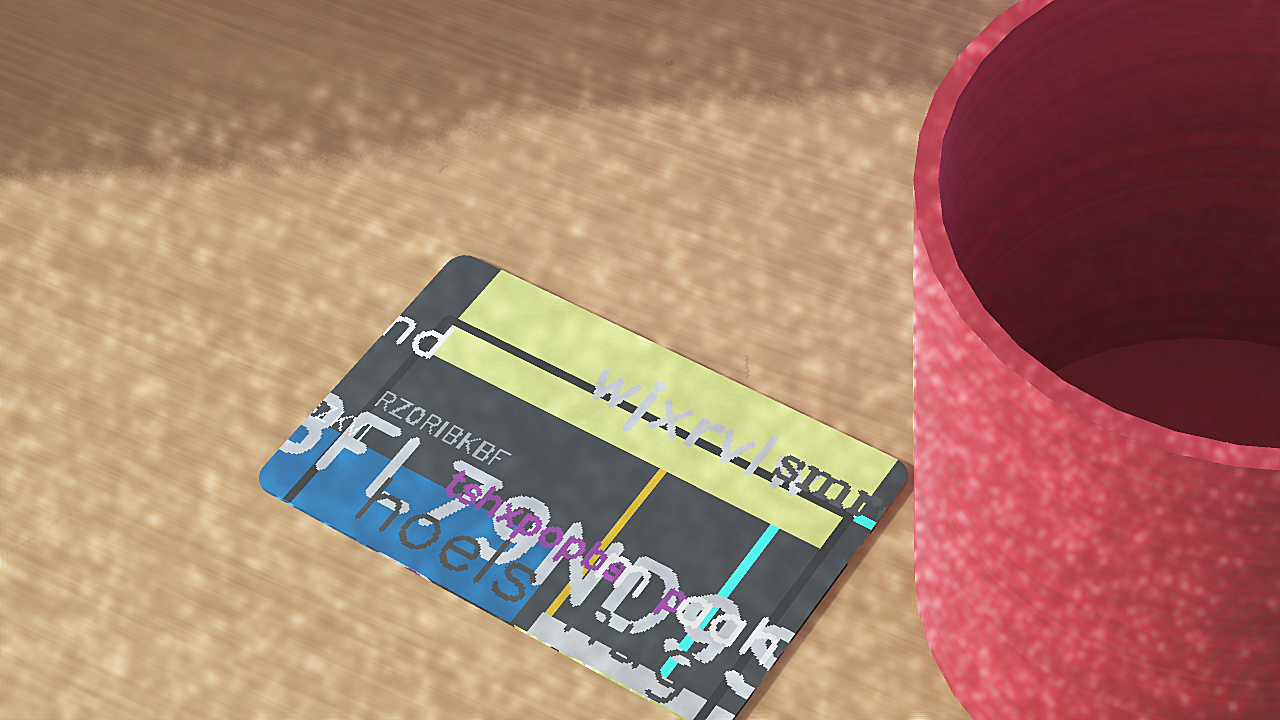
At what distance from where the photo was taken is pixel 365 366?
0.415 metres

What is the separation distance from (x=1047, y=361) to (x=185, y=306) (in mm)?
139

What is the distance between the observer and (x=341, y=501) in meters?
0.399

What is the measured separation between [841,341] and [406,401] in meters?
0.069

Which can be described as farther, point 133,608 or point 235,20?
point 235,20

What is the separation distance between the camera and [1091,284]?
387 mm

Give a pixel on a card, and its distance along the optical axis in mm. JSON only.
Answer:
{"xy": [588, 487], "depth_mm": 397}

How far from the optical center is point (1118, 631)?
32.2 centimetres

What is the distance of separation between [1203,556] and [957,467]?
0.037 meters

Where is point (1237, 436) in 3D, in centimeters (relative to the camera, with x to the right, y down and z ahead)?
(8.8, 1.1, 38.9)

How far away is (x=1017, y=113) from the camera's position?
347 millimetres

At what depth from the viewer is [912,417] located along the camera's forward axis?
0.401m

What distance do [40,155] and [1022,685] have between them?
0.660ft

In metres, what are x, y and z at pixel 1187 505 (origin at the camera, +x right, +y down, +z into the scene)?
(0.062, 0.016, 0.297)

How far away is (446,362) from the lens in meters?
0.414

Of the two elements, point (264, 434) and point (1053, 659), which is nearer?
point (1053, 659)

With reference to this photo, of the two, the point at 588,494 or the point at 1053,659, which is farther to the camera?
the point at 588,494

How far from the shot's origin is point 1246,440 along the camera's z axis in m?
0.389
